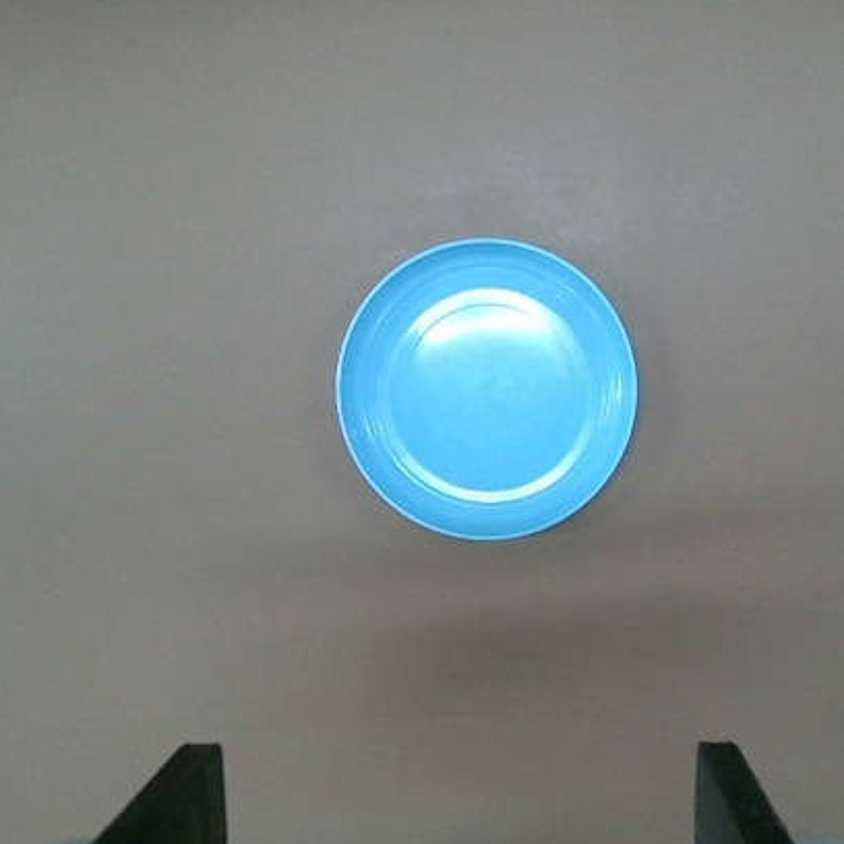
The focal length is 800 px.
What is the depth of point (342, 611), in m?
0.571
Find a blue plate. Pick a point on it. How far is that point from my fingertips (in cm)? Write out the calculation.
Where the fingertips would meet: pixel (462, 761), depth ≈ 16.4 cm
Blue plate: pixel (487, 371), depth ≈ 54.1 cm
Forward = object depth - fingertip depth = 54.1 - 16.4 = 37.7 cm
Right of the fingertips ≈ -0.7 cm
Down from the fingertips ≈ -12.1 cm
Straight-line distance = sqrt(forward^2 + right^2 + down^2) = sqrt(37.7^2 + (-0.7)^2 + (-12.1)^2) = 39.6 cm
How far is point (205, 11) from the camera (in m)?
0.522
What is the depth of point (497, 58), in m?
0.520
